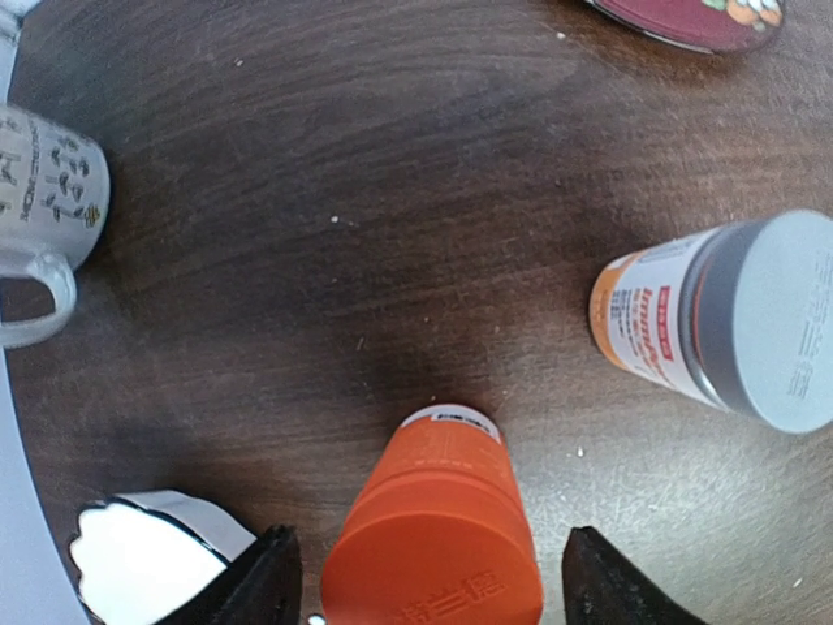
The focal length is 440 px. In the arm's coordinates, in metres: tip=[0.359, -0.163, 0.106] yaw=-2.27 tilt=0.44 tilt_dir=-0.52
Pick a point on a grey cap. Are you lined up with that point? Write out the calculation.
Grey cap: at (764, 289)
Where the gripper would land: (433, 553)
Offset right in the image ≈ 0.071 m
Offset up in the image ≈ 0.061 m
Image right, in the arm's axes = (cos(yaw), sin(yaw)) = (cos(-2.27), sin(-2.27)) = (-0.644, -0.765)
Image up, in the arm's axes = (-sin(yaw), cos(yaw)) = (0.765, -0.644)
Move = offset right · image right + offset up · image up = 0.071 · (-0.644, -0.765) + 0.061 · (0.765, -0.644) = (0.001, -0.094) m
New position = tip + move = (0.359, -0.163) + (0.001, -0.094) = (0.360, -0.257) m
Distance to move = √(0.001² + (-0.094)²) = 0.094 m
Lined up (within 0.02 m)? 0.094 ≥ 0.02, so no
